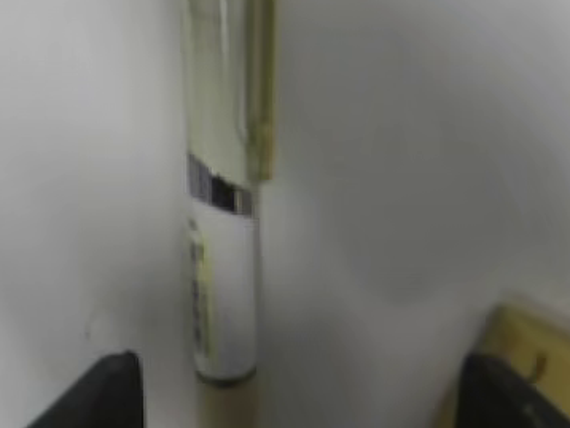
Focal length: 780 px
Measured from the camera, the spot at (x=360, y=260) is 14.3cm away.
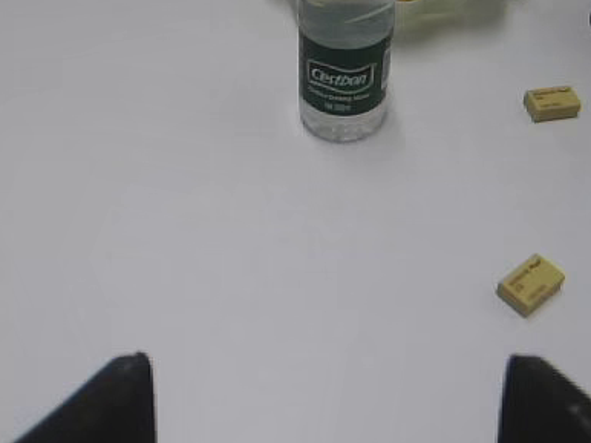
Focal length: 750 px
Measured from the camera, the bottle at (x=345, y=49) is 42.8cm away.
